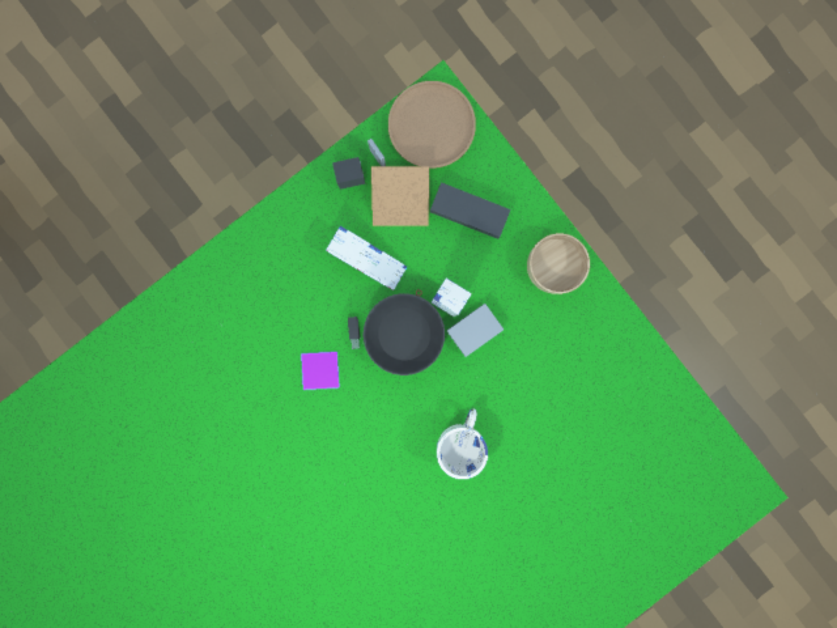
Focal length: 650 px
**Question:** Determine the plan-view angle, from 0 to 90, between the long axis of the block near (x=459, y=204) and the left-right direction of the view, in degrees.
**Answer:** 22

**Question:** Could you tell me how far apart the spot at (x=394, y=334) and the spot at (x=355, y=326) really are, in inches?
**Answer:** 2.4

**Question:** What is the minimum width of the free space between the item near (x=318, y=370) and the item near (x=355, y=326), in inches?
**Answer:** 1.0

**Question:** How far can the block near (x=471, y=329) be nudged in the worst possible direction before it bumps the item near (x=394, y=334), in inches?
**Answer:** 0.3

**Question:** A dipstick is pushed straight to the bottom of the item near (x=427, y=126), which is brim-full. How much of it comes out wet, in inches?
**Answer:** 0.4

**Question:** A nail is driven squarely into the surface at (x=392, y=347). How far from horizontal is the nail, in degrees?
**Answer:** 89

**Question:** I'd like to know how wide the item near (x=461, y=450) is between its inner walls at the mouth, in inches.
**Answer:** 2.6

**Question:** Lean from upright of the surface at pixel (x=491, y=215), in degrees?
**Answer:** 90

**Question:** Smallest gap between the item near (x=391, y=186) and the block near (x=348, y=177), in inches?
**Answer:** 0.5

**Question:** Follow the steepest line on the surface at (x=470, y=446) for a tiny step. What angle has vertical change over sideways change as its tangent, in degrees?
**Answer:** 0

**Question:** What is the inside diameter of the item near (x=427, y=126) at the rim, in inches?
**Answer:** 5.1

